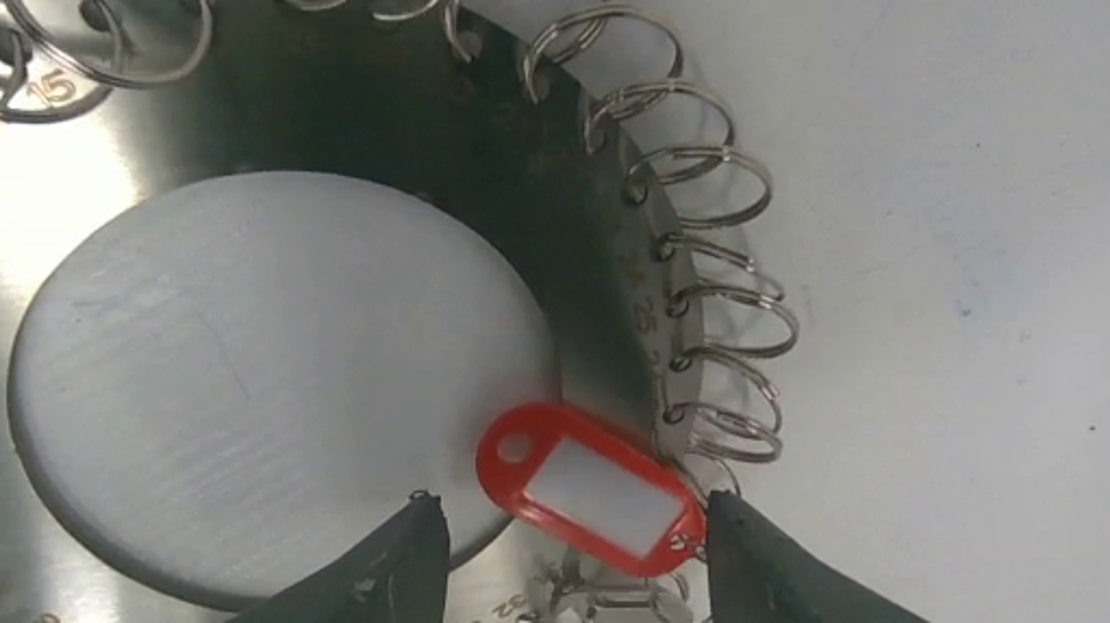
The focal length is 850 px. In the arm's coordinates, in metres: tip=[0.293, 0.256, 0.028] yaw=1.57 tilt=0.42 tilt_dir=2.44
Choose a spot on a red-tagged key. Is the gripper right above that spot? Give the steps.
Red-tagged key: at (559, 469)
Going straight down, the gripper lands at: (573, 513)
Error right in the picture ~ -0.002 m
Error up in the picture ~ 0.008 m
Picture right, in the arm's axes = (cos(yaw), sin(yaw)) = (cos(1.57), sin(1.57)) = (0.001, 1.000)
Picture up, in the arm's axes = (-sin(yaw), cos(yaw)) = (-1.000, 0.001)
Move = error right * picture right + error up * picture up = -0.002 * (0.001, 1.000) + 0.008 * (-1.000, 0.001) = (-0.008, -0.002) m
New position = tip + move = (0.293, 0.256) + (-0.008, -0.002) = (0.285, 0.254) m
Length of the move = sqrt((-0.008)**2 + (-0.002)**2) = 0.008 m
Lined up (within 0.02 m)? 0.008 < 0.02, so yes
